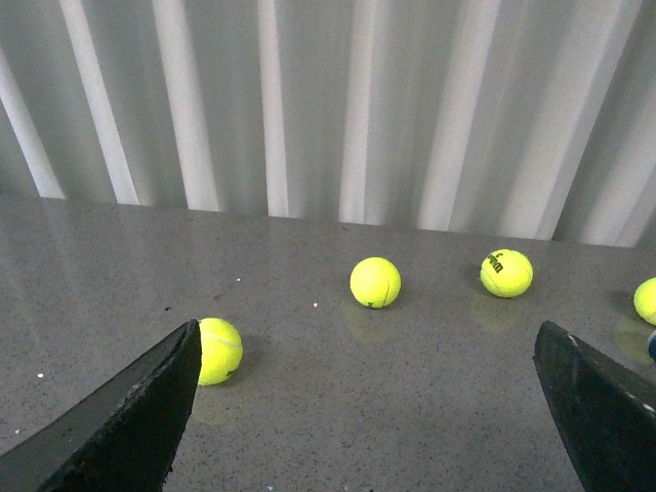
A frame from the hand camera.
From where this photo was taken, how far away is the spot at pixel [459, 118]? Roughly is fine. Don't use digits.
sixty-four centimetres
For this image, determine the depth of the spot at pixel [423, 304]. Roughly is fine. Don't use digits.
fifty-seven centimetres
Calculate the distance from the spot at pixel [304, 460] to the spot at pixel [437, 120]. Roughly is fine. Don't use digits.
fifty-four centimetres
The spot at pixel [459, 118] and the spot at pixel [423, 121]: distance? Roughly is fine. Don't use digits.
six centimetres
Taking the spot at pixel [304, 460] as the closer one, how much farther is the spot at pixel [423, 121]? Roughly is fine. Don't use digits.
thirty-two centimetres
